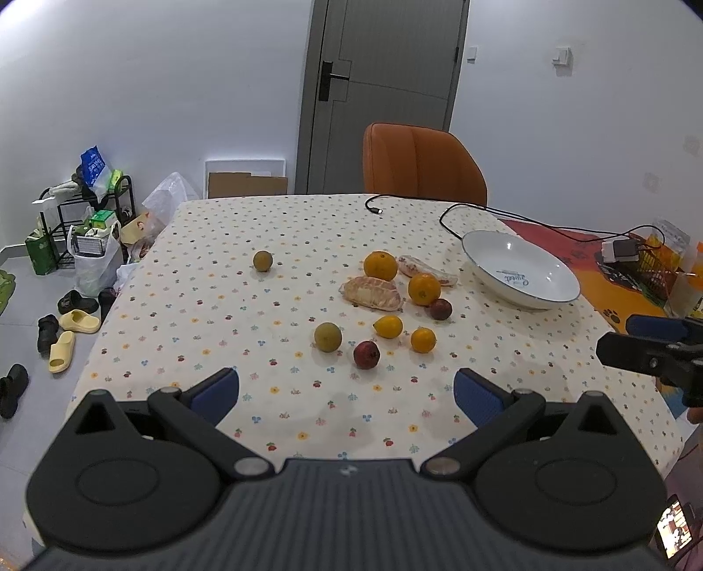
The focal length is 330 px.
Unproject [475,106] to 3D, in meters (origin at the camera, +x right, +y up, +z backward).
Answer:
(0.684, 1.012, -1.465)

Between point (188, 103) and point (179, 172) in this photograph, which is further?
point (179, 172)

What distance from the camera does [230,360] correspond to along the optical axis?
0.928ft

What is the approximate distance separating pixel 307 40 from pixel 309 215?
140.1cm

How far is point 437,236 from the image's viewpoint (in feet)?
1.841

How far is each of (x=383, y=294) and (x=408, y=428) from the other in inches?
6.48

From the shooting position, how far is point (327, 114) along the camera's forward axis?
1588mm

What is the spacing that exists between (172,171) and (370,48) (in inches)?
50.60

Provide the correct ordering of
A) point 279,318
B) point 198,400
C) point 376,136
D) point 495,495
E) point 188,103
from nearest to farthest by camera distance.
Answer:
point 495,495, point 198,400, point 279,318, point 376,136, point 188,103

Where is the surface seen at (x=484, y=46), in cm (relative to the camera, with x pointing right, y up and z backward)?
(72.5, 132.1, -126.3)

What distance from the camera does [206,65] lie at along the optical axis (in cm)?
127.7

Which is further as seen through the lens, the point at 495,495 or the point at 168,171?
the point at 168,171

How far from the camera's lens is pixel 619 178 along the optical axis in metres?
0.736

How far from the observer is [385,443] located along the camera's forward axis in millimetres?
233

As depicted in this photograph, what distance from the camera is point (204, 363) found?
0.274m

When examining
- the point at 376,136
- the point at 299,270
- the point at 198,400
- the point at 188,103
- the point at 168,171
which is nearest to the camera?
the point at 198,400

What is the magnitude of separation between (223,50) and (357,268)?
160.6 centimetres

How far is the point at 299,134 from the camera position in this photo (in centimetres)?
161.8

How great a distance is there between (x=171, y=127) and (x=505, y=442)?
1925 millimetres

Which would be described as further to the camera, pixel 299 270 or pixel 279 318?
pixel 299 270

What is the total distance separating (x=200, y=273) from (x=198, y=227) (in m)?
0.148

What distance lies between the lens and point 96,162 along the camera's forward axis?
1.281m

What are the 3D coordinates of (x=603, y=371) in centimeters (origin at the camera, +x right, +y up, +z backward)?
(32.7, -9.9, -31.7)
